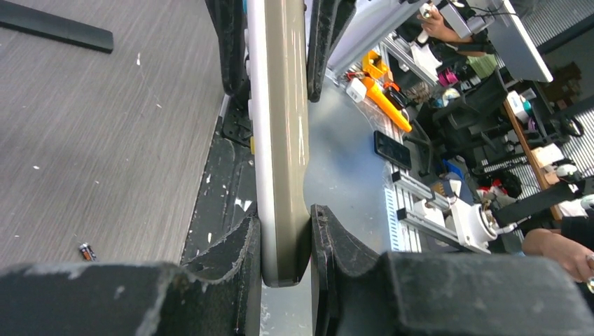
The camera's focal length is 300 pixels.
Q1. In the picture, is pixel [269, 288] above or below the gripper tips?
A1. below

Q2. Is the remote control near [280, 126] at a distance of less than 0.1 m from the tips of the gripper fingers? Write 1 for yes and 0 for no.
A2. 1

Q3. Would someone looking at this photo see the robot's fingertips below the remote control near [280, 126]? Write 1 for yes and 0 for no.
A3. 1

